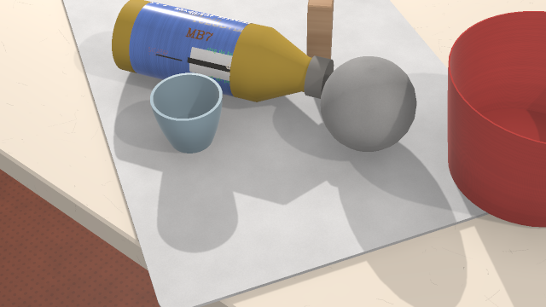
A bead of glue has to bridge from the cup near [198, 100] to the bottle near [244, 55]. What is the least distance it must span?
11mm
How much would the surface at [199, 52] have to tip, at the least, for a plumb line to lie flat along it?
38°
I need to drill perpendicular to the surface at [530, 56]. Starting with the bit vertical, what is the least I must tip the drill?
82°
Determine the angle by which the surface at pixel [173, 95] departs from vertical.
11°
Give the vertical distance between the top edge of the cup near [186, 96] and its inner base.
32mm
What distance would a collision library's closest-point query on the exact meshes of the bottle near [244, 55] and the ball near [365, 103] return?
4mm
